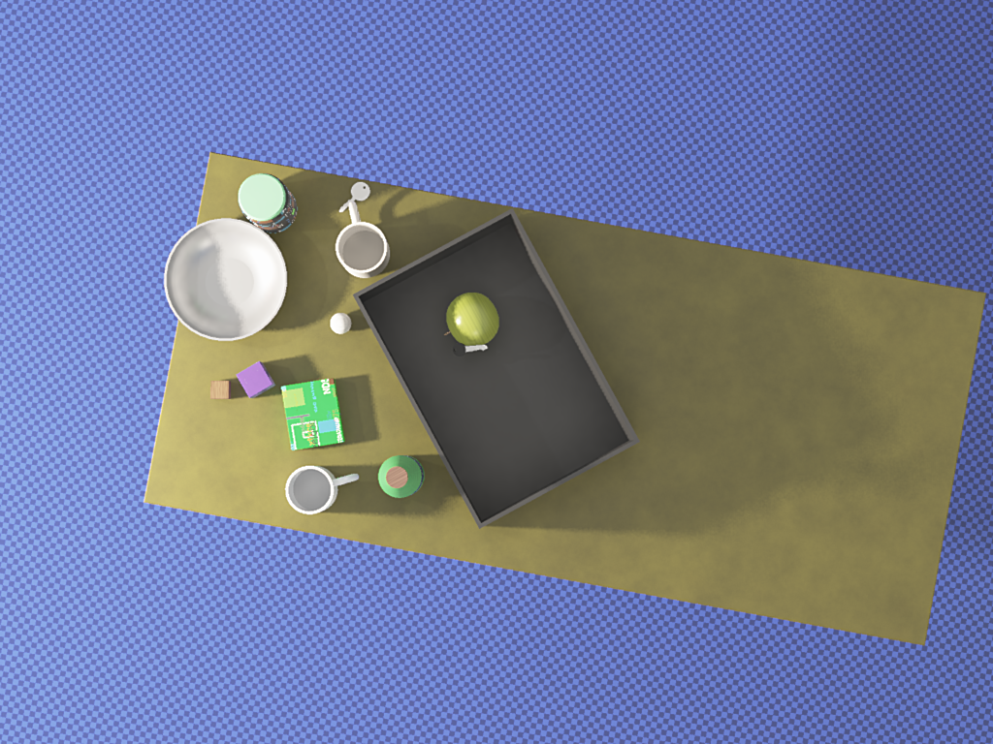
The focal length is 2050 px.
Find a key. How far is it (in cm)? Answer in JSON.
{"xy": [357, 194], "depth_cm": 305.0}
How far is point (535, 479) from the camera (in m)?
3.03
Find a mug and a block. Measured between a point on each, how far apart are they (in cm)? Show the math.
Mug: pixel (314, 488), depth ≈ 303.3 cm
Block: pixel (220, 389), depth ≈ 301.6 cm
Difference in the image plane ≈ 20.0 cm
Depth difference = 303.3 - 301.6 = 1.7 cm
Total distance = √(difference in the image plane² + depth difference²) = √(20.0² + 1.7²) = 20.1 cm
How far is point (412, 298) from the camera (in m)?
3.04
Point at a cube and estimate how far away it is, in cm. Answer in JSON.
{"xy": [255, 380], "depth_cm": 300.4}
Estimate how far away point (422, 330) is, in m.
3.04
